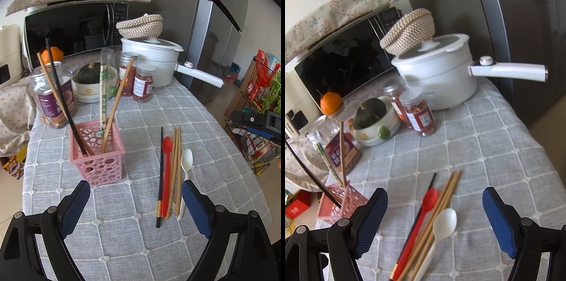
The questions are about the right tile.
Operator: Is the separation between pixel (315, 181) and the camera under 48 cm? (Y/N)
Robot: Y
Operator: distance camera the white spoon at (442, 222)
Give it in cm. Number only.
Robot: 24.2
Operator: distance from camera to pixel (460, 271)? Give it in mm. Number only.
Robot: 175
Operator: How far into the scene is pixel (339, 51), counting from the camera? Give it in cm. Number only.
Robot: 46.4
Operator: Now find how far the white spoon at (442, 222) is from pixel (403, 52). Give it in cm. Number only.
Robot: 43.0
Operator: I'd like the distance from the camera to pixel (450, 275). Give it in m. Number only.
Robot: 0.177
